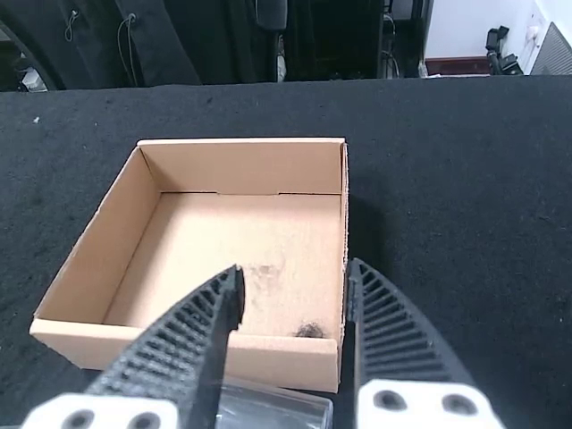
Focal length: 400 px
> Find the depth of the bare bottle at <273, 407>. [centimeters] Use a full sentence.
The camera sees the bare bottle at <273, 407> at a depth of 20.4 centimeters.
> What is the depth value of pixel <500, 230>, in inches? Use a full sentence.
Along the camera's viewing axis, pixel <500, 230> is 10.4 inches out.
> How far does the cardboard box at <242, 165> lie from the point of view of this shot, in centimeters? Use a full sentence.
Along the camera's viewing axis, the cardboard box at <242, 165> is 29.5 centimeters out.
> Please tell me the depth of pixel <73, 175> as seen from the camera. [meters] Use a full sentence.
Relative to the camera, pixel <73, 175> sits at a depth of 0.350 meters.
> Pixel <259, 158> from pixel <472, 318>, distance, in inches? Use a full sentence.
The 3D distance between pixel <259, 158> and pixel <472, 318> comes to 6.6 inches.
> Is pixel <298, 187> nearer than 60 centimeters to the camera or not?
Yes.
